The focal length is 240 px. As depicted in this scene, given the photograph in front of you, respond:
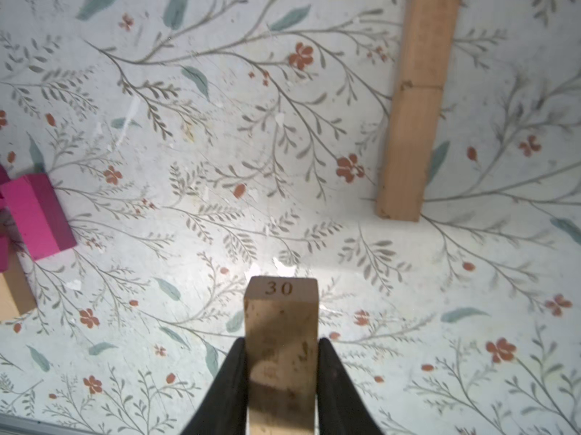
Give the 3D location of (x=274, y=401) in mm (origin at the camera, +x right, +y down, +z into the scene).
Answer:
(-6, 58, 83)

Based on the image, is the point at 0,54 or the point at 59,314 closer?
the point at 0,54

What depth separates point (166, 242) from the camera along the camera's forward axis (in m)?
0.193

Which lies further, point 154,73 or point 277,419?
point 154,73

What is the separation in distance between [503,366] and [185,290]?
0.805 feet

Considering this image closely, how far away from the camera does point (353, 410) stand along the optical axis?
0.205 ft

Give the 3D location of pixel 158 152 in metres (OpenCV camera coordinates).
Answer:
(-0.099, -0.046, 0.181)

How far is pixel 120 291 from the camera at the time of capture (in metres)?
0.205

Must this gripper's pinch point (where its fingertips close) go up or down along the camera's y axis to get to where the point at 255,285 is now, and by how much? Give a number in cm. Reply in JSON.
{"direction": "up", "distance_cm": 2.7}

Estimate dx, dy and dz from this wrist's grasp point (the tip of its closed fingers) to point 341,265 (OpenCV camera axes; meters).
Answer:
(0.039, -0.016, 0.086)

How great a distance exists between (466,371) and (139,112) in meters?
0.302

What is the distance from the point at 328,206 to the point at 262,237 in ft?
0.175

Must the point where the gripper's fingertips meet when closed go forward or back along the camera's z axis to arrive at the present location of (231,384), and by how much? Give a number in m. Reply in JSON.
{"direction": "back", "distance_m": 0.026}

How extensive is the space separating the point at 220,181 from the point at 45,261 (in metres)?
0.174

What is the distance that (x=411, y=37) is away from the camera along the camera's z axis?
13.9 cm

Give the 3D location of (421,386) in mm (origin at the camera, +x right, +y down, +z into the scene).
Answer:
(101, 121, 192)

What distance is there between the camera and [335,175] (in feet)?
0.561

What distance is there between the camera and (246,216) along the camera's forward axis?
0.183 m

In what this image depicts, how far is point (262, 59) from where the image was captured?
16.3 cm

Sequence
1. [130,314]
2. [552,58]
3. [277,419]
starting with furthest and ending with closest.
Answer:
[130,314] > [552,58] > [277,419]

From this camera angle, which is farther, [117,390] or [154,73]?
[117,390]

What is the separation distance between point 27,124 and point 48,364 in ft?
0.669

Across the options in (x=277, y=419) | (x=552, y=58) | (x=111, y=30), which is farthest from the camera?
(x=111, y=30)

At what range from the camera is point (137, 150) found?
0.598ft

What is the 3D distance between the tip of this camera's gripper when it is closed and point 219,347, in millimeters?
134

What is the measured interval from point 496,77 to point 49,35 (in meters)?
0.308

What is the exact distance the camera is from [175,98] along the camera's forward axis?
0.173m
